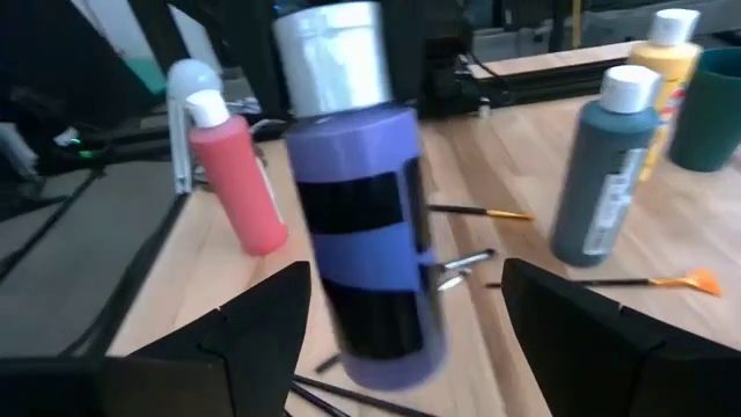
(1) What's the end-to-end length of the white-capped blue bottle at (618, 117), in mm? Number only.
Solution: 164
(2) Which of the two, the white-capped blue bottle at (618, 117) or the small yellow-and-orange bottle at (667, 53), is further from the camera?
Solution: small yellow-and-orange bottle
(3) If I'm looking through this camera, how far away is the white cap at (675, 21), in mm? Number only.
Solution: 313
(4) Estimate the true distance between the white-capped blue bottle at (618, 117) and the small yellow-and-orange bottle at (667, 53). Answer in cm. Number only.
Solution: 14
